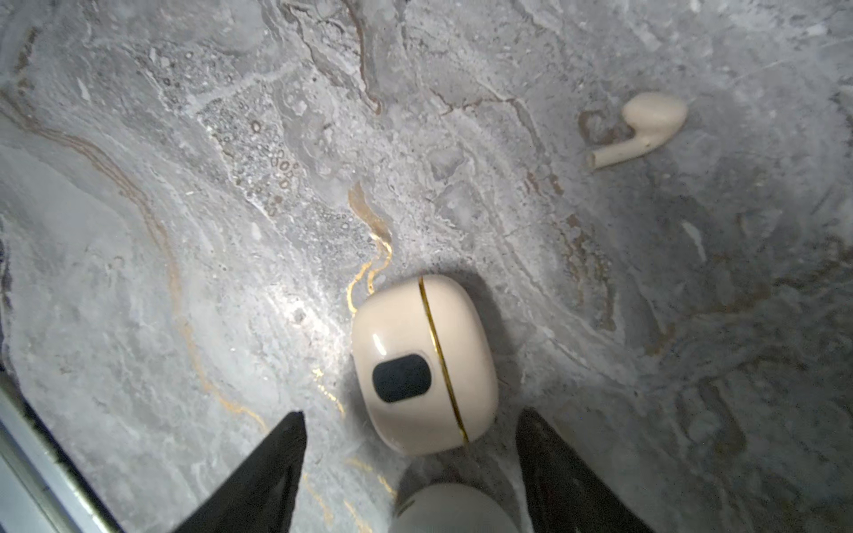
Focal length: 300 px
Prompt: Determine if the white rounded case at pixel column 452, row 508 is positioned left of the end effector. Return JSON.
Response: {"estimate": false}

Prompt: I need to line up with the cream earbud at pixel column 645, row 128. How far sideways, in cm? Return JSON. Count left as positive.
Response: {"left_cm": -8.0}

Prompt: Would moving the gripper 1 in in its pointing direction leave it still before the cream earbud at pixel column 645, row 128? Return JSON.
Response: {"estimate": true}

